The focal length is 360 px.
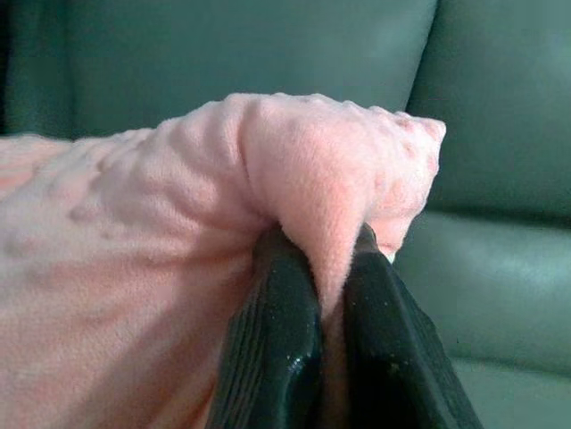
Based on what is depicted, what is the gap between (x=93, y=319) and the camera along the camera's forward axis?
0.278 feet

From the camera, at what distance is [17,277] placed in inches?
3.52

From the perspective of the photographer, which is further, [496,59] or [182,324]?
[496,59]

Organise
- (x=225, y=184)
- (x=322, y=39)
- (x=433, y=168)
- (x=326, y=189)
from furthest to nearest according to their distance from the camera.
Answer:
1. (x=322, y=39)
2. (x=433, y=168)
3. (x=225, y=184)
4. (x=326, y=189)

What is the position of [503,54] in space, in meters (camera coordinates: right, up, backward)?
(0.313, 0.228, -0.515)

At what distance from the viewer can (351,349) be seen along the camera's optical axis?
2.39 inches

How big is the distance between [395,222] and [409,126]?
0.146 feet

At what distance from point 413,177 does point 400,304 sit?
0.067m

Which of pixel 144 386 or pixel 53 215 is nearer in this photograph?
pixel 144 386

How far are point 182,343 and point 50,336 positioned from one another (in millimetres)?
29

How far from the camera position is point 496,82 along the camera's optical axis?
521mm

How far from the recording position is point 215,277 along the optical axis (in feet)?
0.310

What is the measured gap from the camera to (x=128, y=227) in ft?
0.322

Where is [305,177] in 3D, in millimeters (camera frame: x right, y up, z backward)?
(4, 7, -74)

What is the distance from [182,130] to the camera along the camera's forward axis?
4.36 inches

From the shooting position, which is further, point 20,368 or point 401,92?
point 401,92

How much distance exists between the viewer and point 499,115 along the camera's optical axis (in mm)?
529

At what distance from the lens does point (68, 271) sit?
89mm

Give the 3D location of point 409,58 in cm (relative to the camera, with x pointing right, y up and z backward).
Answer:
(18.5, 23.1, -53.6)

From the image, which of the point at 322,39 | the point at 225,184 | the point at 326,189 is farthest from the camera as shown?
the point at 322,39

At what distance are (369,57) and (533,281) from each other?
1.503 ft
